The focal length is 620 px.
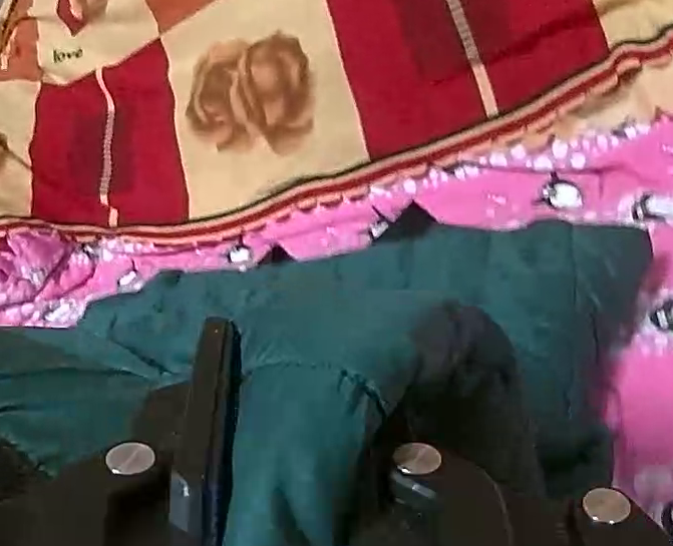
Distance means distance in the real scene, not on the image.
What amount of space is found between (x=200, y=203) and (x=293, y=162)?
0.513 ft

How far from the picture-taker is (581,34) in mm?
515

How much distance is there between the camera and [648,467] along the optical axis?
0.895 ft

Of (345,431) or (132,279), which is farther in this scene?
(132,279)

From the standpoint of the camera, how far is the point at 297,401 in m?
0.10

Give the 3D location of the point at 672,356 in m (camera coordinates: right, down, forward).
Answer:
(0.197, 0.055, 0.324)

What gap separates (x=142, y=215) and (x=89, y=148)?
0.491 ft

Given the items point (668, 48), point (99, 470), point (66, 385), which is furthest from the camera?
point (668, 48)

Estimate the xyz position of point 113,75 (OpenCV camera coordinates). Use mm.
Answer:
(-332, -292, 850)

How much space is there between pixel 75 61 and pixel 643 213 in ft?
2.73

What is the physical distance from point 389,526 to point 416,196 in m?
0.57

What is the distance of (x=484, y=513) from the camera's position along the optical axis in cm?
7.7

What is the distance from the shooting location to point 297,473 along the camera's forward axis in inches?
3.41

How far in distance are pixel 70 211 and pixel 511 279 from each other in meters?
0.71

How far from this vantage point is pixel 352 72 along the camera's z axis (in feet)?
2.11

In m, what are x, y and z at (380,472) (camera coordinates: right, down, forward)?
(0.007, 0.031, 0.092)

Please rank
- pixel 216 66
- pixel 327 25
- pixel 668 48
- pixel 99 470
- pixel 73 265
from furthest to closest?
pixel 73 265 > pixel 216 66 > pixel 327 25 > pixel 668 48 > pixel 99 470

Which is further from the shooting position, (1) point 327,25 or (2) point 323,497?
(1) point 327,25

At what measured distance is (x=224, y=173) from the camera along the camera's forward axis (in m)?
0.76

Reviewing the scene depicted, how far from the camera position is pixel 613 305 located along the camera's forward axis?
34.5 centimetres

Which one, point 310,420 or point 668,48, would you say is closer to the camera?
point 310,420

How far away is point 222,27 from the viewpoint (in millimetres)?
733
